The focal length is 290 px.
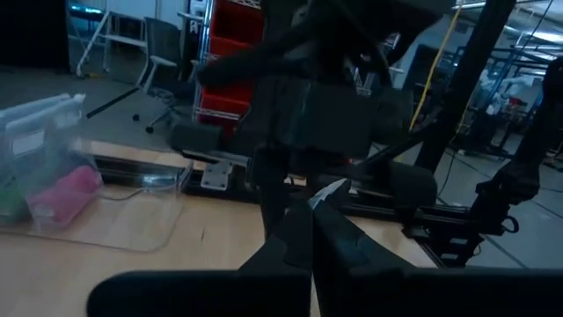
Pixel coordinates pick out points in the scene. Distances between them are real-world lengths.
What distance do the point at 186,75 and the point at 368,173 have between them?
116.42 inches

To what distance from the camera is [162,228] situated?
43.0cm

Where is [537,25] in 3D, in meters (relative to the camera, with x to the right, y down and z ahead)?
(3.688, -1.963, 4.108)

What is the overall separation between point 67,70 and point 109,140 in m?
2.299

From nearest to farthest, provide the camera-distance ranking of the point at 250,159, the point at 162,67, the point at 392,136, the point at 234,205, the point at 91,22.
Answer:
the point at 392,136
the point at 250,159
the point at 234,205
the point at 162,67
the point at 91,22

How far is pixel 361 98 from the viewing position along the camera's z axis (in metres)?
0.147

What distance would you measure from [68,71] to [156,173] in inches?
174.46

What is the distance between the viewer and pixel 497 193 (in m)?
0.654

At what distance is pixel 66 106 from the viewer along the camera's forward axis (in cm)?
40.7

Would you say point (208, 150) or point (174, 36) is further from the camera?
point (174, 36)

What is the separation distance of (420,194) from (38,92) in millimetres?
3900

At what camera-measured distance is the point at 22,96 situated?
2752 millimetres

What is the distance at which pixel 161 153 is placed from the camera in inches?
25.13

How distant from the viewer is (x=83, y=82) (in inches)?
144.96

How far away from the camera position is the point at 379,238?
1.820ft

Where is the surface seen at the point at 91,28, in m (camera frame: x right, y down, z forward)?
(-2.700, -1.866, 3.973)

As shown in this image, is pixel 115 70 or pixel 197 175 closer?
pixel 197 175

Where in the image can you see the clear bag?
[328,188]
